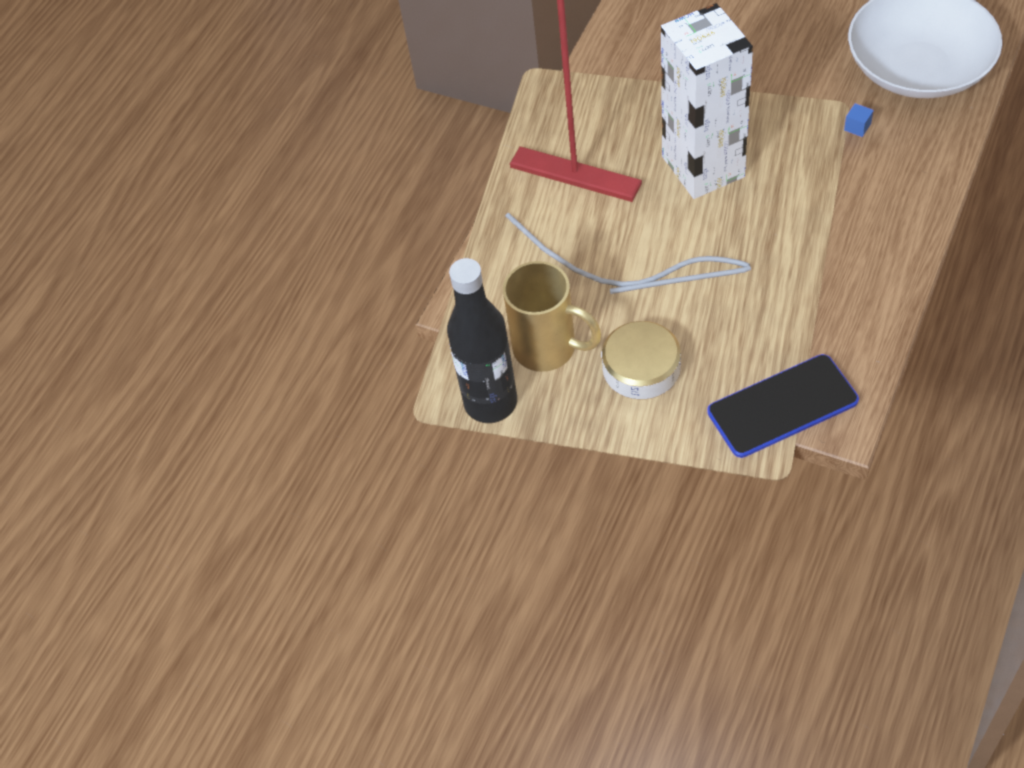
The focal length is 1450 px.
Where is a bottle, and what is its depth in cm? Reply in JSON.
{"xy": [480, 348], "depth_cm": 145.0}
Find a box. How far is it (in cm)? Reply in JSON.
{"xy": [705, 99], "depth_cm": 157.9}
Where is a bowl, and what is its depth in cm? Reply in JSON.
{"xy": [925, 45], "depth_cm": 180.9}
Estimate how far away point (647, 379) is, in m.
1.537
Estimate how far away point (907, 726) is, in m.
2.031
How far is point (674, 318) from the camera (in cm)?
161.9
